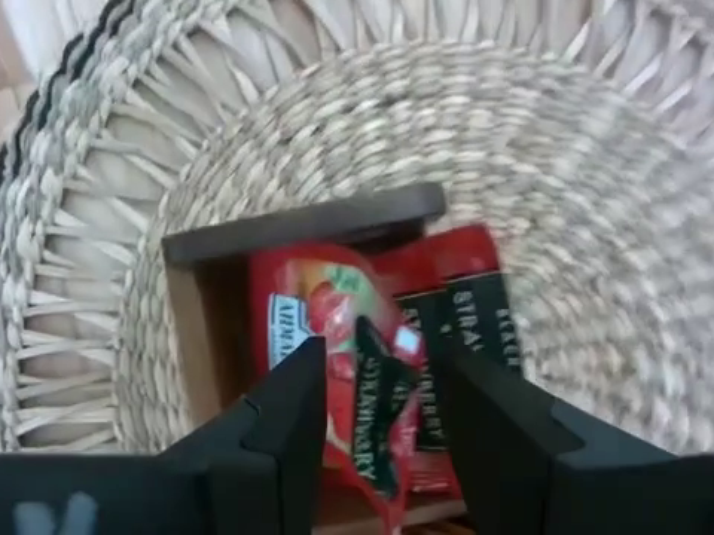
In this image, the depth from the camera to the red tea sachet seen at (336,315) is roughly 12.1 centimetres.
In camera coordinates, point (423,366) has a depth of 11.7 centimetres.
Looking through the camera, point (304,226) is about 11.2 centimetres away.
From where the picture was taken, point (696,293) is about 18.7 centimetres away.
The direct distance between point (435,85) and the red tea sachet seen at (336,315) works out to 11.0 centimetres.
